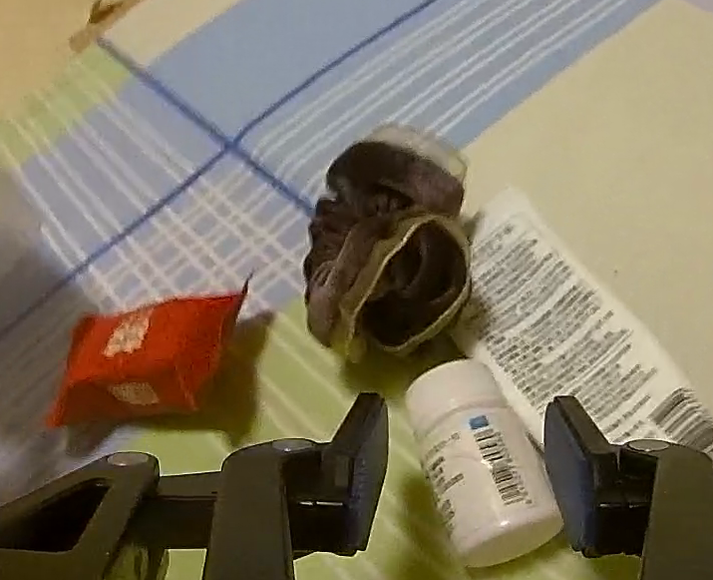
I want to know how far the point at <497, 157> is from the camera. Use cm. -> The depth is 24.2 cm.
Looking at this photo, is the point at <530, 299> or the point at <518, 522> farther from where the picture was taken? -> The farther one is the point at <530, 299>.
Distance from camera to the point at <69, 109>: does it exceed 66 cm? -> No
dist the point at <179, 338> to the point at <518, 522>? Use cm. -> ~10.0 cm
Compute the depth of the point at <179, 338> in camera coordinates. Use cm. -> That's 19.9 cm.
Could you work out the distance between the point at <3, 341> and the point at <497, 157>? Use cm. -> Roughly 18.2 cm in a straight line.
